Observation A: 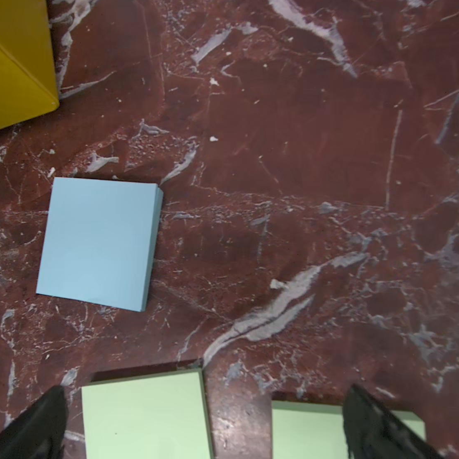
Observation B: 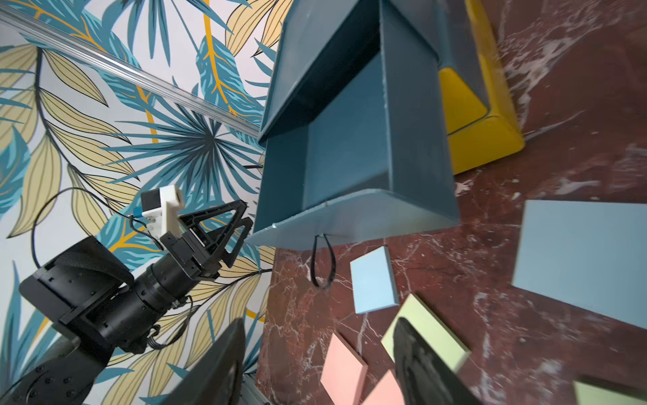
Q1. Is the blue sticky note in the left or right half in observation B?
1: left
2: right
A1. 2

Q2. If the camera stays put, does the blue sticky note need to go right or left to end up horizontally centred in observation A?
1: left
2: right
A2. 2

